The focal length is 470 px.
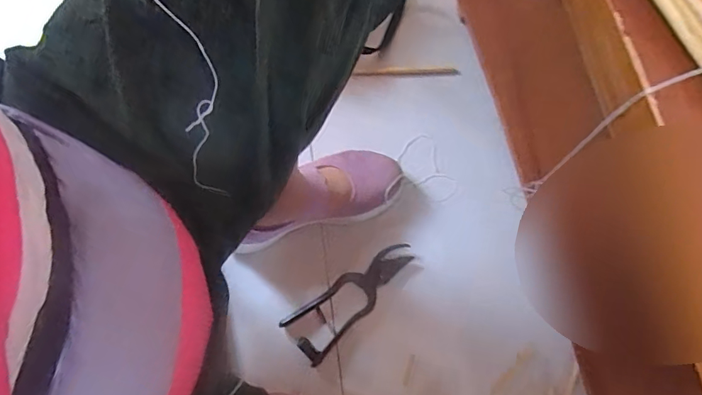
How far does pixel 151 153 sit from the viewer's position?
1.032 feet

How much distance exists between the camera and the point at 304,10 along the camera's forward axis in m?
0.278

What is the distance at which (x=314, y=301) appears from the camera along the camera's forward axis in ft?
2.009

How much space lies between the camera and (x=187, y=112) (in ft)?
1.006

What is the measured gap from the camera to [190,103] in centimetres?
30.3

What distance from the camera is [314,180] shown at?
1.921 feet

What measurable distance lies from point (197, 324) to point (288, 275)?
0.449 metres

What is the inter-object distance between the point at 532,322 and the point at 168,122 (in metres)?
0.501

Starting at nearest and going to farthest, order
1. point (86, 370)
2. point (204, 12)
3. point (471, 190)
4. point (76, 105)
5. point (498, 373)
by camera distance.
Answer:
1. point (86, 370)
2. point (204, 12)
3. point (76, 105)
4. point (498, 373)
5. point (471, 190)

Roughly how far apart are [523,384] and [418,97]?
1.377 ft

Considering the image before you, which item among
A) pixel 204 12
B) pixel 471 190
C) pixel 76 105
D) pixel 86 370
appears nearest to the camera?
pixel 86 370

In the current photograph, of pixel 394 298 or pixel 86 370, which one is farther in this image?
pixel 394 298

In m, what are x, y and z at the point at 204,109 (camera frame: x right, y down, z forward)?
(-0.095, -0.057, 0.306)

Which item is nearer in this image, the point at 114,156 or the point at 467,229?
the point at 114,156

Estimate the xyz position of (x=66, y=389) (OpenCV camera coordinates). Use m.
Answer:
(-0.142, 0.096, 0.236)

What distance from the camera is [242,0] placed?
261 millimetres

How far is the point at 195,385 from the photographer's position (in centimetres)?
31.4

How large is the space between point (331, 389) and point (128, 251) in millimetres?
385

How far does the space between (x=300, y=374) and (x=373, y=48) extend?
47.1cm

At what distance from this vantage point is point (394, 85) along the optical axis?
724mm

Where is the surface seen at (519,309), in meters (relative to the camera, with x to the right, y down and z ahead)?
(0.218, 0.146, 0.610)

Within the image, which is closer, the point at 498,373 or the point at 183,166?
the point at 183,166

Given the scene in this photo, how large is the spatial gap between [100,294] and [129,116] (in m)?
0.116
